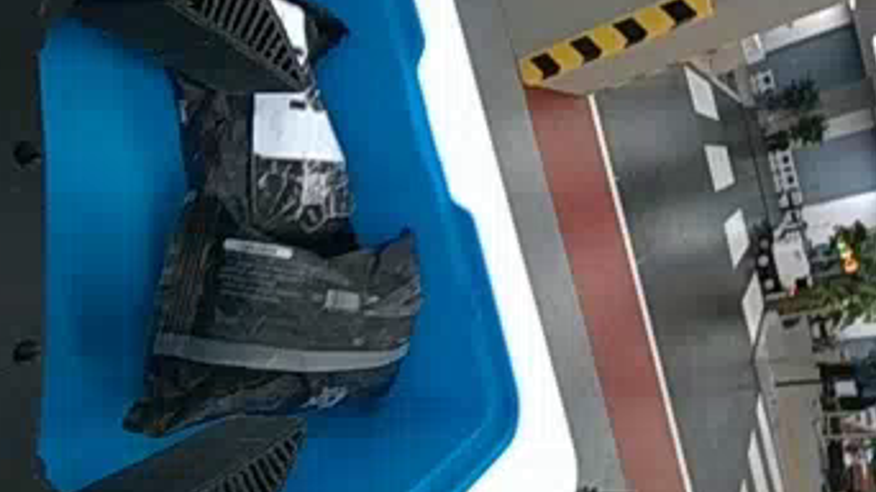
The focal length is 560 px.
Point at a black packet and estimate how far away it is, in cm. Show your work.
Position in the image: (280, 334)
Edge pixels: (156, 310), (400, 358)
Size in the image = √((400 − 156)² + (358 − 310)²) = 249 px
Actual size ≈ 10.2 cm
Distance from the camera = focal length × actual size ÷ size in the image = 560 × 10.2 ÷ 249 = 22.9 cm
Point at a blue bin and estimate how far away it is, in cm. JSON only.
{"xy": [395, 459], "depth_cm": 24.9}
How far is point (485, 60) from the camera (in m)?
2.152
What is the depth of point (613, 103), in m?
3.595
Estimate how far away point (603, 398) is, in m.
2.460
